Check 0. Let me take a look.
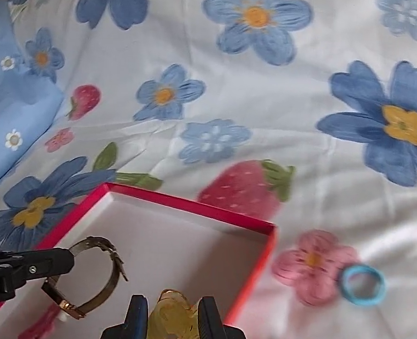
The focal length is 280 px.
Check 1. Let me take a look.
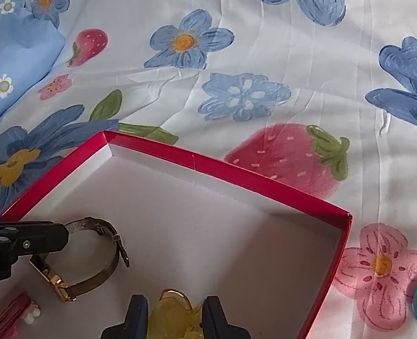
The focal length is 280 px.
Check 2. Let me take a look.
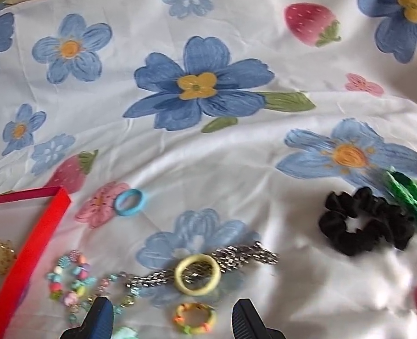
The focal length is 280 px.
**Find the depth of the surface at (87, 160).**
Around 43.9 centimeters

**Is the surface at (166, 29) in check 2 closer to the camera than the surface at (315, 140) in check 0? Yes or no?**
No

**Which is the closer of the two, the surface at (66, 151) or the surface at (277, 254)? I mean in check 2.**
The surface at (277, 254)

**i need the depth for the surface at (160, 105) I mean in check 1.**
Around 36.7 centimeters

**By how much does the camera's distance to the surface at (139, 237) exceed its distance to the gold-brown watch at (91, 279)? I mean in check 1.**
Around 3.1 centimeters

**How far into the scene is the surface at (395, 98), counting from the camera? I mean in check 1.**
Around 31.4 centimeters

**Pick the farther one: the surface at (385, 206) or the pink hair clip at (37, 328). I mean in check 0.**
The surface at (385, 206)

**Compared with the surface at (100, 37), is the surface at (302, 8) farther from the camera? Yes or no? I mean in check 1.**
No

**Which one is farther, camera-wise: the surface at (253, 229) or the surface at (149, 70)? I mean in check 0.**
The surface at (149, 70)

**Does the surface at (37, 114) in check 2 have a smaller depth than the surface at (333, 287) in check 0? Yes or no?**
No

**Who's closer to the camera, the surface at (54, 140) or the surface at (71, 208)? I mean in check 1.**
The surface at (71, 208)

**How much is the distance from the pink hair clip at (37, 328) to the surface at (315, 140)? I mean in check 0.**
Around 40.5 centimeters

